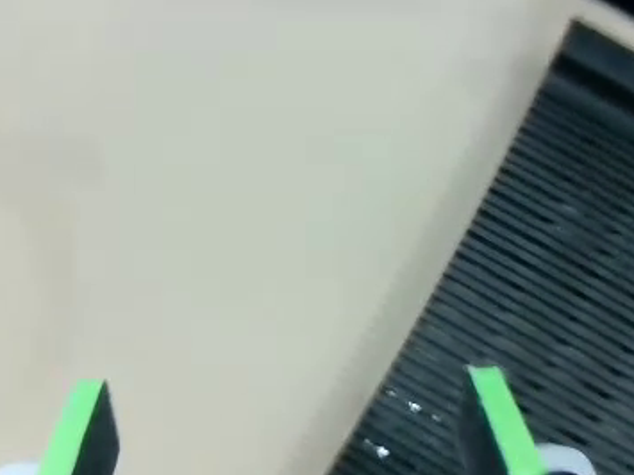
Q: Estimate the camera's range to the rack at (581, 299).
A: 38.0 cm
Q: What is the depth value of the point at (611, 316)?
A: 37.6 cm
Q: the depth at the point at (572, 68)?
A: 39.5 cm
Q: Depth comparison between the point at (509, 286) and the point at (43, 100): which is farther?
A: The point at (43, 100)
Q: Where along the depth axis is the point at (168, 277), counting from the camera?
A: 43.3 cm
